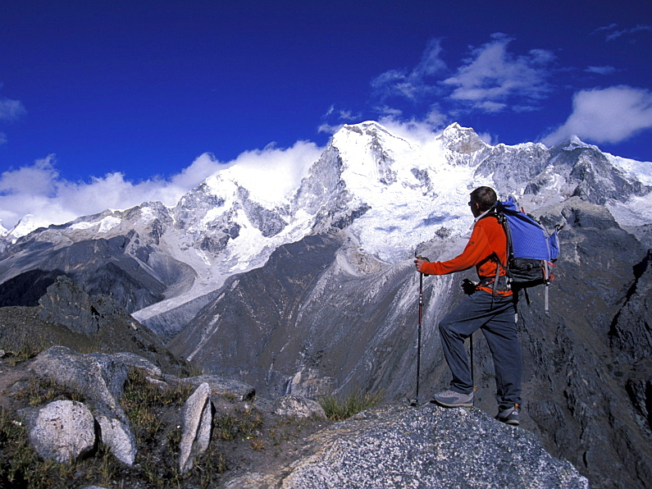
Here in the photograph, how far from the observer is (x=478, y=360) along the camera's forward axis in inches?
1591

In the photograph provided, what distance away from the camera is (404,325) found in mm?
64524

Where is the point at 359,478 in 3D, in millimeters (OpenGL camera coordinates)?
(328, -2322, -4722)

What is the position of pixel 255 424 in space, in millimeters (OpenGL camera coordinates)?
(-909, -2312, -6049)

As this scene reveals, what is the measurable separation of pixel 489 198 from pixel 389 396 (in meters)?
43.1

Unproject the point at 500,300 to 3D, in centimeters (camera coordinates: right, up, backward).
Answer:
(211, -69, -593)

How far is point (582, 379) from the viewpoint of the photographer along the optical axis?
3779cm

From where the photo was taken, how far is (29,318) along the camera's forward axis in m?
25.6

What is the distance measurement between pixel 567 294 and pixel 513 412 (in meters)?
53.1

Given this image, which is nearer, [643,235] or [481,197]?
[481,197]

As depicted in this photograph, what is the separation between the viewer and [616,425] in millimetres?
34756

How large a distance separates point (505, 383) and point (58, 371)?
5.66m

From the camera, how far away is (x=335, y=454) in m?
5.04

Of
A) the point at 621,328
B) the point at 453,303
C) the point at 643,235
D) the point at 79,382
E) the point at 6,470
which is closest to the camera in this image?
the point at 6,470

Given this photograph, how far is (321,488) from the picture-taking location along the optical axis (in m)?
4.60

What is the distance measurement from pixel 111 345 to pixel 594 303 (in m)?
47.4

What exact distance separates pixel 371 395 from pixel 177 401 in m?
3.20

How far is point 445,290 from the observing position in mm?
65487

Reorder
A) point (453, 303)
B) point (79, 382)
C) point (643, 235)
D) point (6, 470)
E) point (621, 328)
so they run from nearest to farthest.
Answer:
1. point (6, 470)
2. point (79, 382)
3. point (621, 328)
4. point (453, 303)
5. point (643, 235)

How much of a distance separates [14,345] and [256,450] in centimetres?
532

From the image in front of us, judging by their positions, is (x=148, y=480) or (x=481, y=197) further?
(x=481, y=197)

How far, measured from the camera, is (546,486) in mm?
4730

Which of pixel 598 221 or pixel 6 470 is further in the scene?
pixel 598 221
